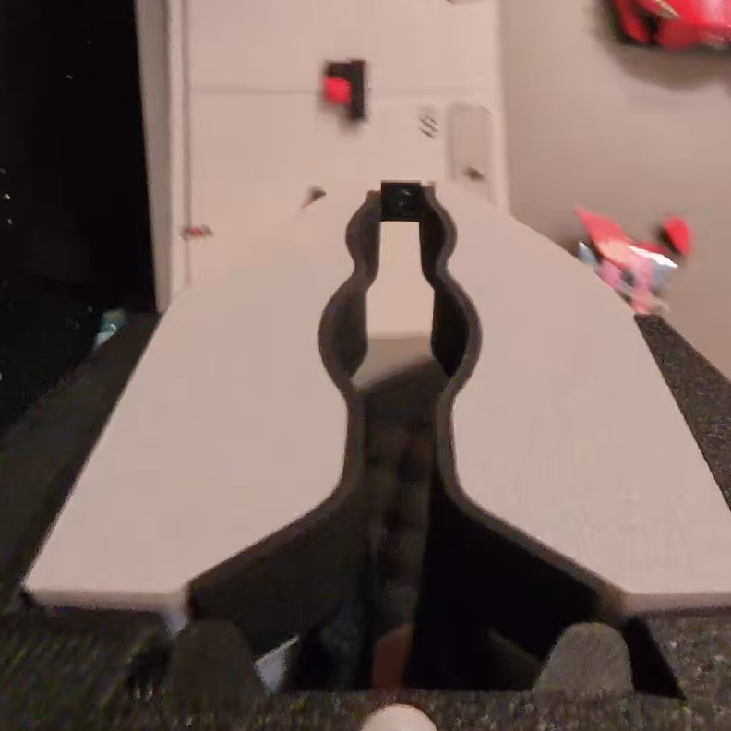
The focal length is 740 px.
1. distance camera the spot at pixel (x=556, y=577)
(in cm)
6.9 cm
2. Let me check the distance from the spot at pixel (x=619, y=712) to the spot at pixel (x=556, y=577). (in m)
0.014 m
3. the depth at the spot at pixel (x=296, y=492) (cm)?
7.6 cm
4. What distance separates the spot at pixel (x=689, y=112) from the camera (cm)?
28.0 cm
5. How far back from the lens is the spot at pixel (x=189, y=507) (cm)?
7.5 cm
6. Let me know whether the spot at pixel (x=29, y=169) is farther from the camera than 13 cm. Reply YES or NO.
YES
